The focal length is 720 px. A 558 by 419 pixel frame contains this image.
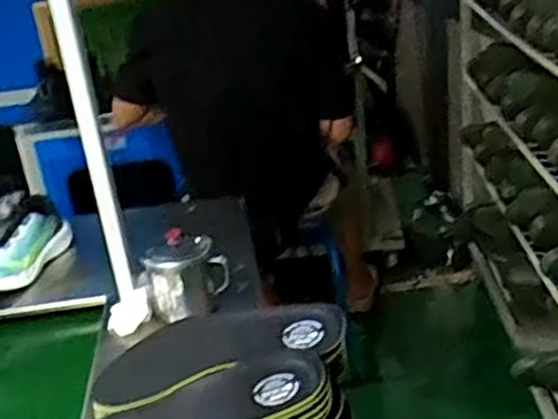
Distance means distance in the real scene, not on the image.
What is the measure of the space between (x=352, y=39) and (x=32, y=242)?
1.527m

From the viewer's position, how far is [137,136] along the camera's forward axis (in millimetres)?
2161

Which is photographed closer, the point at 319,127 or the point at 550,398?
the point at 550,398

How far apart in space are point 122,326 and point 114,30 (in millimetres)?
1108

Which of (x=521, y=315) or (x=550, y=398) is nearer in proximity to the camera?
(x=550, y=398)

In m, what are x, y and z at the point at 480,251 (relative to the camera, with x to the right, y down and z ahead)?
(0.626, 0.130, 2.227)

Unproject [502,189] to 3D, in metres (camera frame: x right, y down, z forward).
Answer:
(0.587, -0.053, 1.883)

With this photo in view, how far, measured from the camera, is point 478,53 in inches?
86.24

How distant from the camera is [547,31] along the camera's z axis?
1.275 metres

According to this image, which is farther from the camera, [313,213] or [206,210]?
[313,213]

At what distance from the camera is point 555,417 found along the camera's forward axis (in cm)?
157.3

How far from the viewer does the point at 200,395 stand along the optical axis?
2.284 ft

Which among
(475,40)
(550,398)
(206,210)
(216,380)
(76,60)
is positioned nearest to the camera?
(216,380)

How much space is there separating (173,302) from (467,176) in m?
1.474

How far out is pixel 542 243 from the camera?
5.559 feet

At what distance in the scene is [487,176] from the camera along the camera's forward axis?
2.029 meters

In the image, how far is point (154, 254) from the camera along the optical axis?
103.1 cm

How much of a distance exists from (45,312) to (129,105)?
77.9 centimetres

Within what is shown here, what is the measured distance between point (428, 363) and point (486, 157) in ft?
2.020

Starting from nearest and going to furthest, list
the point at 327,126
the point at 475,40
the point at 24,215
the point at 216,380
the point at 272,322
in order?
the point at 216,380 → the point at 272,322 → the point at 24,215 → the point at 327,126 → the point at 475,40

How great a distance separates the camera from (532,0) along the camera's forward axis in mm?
1438

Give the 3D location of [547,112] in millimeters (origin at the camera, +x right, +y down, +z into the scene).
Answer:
(596, -216, 1590)

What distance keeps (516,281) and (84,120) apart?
1.347 metres
